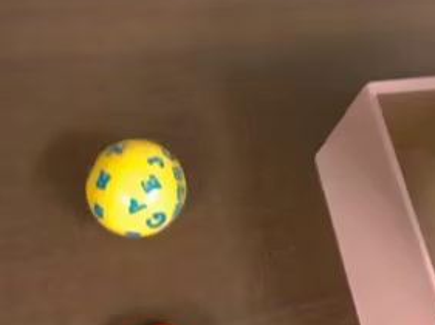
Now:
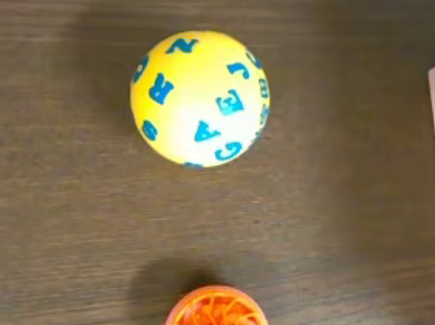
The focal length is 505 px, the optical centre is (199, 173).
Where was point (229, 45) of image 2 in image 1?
[149, 146]
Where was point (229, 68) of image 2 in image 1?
[149, 161]
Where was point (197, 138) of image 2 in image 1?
[131, 211]
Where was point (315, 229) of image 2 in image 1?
[239, 282]
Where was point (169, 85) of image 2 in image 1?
[108, 176]
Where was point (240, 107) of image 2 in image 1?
[159, 186]
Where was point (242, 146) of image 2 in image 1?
[166, 215]
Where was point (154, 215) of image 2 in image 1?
[111, 281]
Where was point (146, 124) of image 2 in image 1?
[96, 207]
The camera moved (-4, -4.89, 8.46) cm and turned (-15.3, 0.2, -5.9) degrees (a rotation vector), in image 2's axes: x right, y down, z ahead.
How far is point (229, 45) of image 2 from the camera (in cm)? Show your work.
Match in image 1: (149, 146)
Lens distortion: small
With the camera's turn undone = (149, 146) rotated by (15.3, -0.2, 5.9) degrees = (155, 0)
Shift in x = 155 - 229 = -74 px
Pixels from centre = 155 - 199 = -44 px
Depth = (focal length × move right - pixels from centre × move ahead) / shift = (505 × (-4) - (-44) × 8.46) / (-74) = (-2020 - (-372.24)) / (-74) = -1647.76 / (-74) = 22.3 cm
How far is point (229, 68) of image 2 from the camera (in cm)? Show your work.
Match in image 1: (149, 161)
Lens distortion: small
With the camera's turn undone = (149, 161) rotated by (15.3, -0.2, 5.9) degrees = (154, 17)
Shift in x = 154 - 229 = -75 px
Pixels from centre = 154 - 199 = -45 px
Depth = (focal length × move right - pixels from centre × move ahead) / shift = (505 × (-4) - (-45) × 8.46) / (-75) = (-2020 - (-380.7)) / (-75) = -1639.3 / (-75) = 21.9 cm
